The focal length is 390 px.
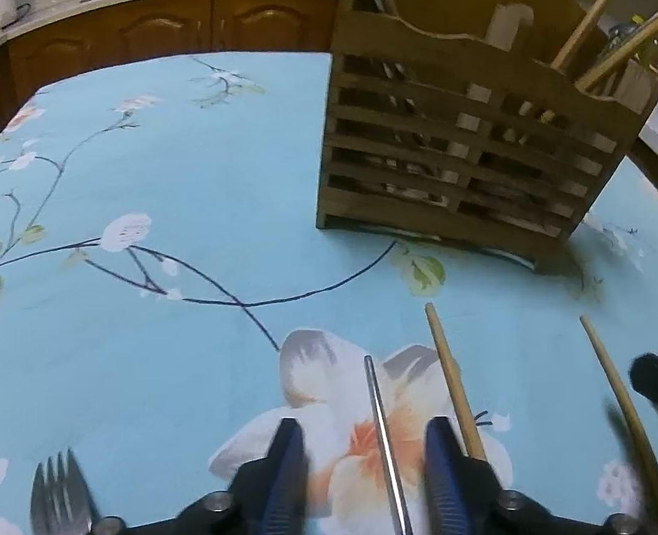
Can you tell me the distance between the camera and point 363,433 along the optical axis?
0.442 ft

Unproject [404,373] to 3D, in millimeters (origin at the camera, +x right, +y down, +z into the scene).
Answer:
(31, 44, 154)

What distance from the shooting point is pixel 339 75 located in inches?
5.85

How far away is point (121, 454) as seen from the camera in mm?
117

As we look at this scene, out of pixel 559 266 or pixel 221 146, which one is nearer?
pixel 559 266

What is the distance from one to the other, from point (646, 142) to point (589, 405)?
20.53 inches

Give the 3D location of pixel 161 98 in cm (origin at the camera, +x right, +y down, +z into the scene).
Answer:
(-15.7, -16.2, 31.3)

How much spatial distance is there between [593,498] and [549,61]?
0.732ft

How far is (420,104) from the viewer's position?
0.500ft

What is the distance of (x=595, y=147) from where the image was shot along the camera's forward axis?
0.481 feet

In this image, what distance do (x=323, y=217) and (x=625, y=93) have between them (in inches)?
6.79

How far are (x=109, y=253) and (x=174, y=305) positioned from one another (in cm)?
5.7

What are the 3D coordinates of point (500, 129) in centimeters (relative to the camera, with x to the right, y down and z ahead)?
(7.5, -6.5, 15.5)

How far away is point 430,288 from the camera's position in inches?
7.39

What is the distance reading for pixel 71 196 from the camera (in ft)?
0.702

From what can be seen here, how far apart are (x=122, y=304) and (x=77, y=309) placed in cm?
2.5

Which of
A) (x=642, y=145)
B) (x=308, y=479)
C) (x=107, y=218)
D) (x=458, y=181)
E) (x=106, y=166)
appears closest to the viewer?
(x=308, y=479)

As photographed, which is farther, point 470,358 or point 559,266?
point 559,266

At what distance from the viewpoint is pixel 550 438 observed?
0.137 meters

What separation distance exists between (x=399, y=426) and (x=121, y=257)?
0.159 metres

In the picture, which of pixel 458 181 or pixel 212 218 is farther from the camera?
pixel 212 218

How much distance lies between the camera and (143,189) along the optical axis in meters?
0.220

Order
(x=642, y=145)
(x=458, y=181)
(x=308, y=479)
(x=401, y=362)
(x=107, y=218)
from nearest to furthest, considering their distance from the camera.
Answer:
(x=308, y=479) < (x=401, y=362) < (x=458, y=181) < (x=107, y=218) < (x=642, y=145)
